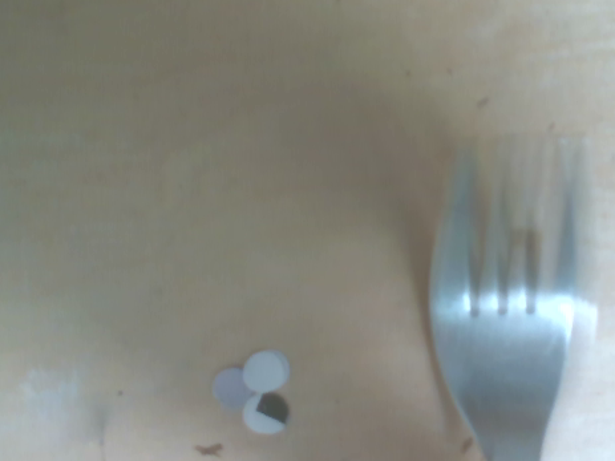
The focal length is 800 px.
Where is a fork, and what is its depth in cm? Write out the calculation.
Location: (502, 306)
Opposite edges: (430, 317), (570, 332)
Size in pixels = √((570 − 430)² + (332 − 317)²) = 141 px
Real size ≈ 2.7 cm
Depth = focal length × real size ÷ size in pixels = 800 × 2.7 ÷ 141 = 15.3 cm
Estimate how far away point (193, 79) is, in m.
0.160
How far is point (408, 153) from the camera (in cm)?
16.3
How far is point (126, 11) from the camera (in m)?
0.159
